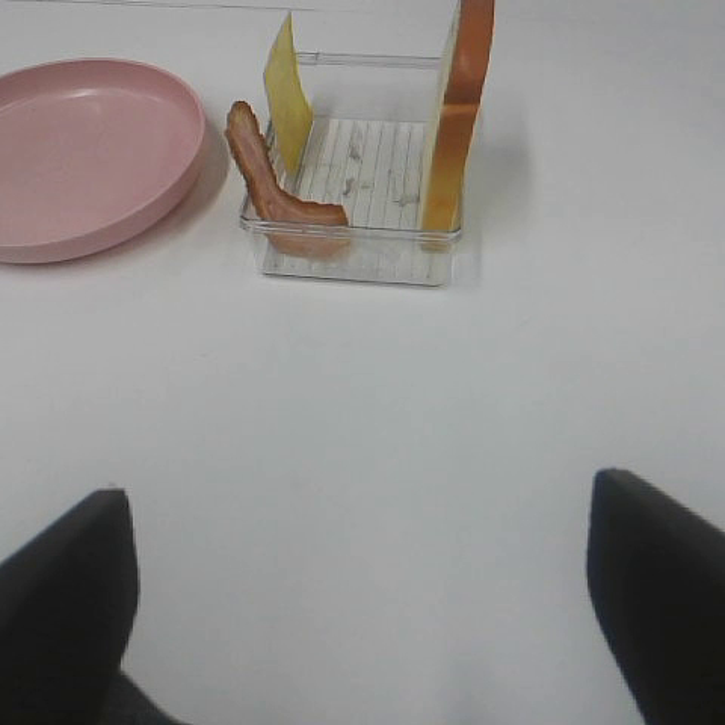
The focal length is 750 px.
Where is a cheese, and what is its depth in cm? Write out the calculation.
Location: (449, 129)
Opposite edges: (434, 110), (474, 117)
Apparent span = √((474 - 434)² + (117 - 110)²) = 41 px
True span ≈ 2.2 cm
Depth = focal length · true span / apparent span = 750 · 2.2 / 41 = 40.2 cm
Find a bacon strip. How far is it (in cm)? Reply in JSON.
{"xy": [275, 204], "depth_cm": 46.0}
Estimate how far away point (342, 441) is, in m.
0.398
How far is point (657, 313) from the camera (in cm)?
45.0
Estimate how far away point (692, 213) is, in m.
0.503
